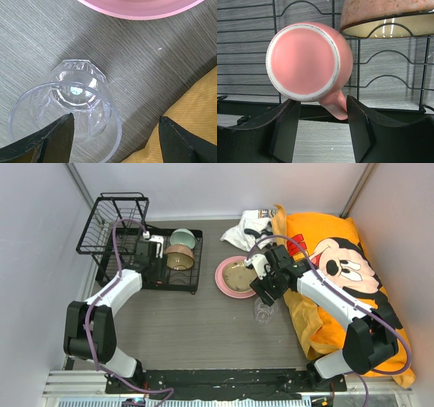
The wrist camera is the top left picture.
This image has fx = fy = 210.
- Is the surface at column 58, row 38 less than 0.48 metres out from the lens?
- Yep
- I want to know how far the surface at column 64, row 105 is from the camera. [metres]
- Its depth is about 0.245 metres.
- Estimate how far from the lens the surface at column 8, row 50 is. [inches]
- Looks like 8.7 inches.
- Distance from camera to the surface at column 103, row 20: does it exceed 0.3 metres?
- Nope
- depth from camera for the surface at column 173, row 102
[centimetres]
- It's roughly 24.9 centimetres from the lens.
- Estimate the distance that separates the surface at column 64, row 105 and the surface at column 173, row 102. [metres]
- 0.131 metres
